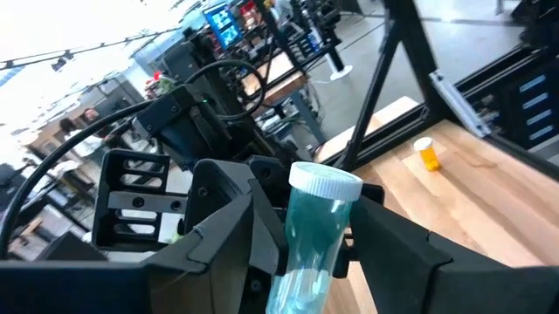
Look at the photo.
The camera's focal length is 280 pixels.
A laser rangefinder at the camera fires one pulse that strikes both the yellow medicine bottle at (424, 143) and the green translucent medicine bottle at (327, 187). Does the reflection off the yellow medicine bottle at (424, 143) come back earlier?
No.
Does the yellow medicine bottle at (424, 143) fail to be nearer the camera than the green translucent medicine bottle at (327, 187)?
Yes.
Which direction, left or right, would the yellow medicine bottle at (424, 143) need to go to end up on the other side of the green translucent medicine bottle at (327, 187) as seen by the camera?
Left.
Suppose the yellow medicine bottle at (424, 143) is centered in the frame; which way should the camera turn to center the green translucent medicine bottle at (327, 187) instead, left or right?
Left.
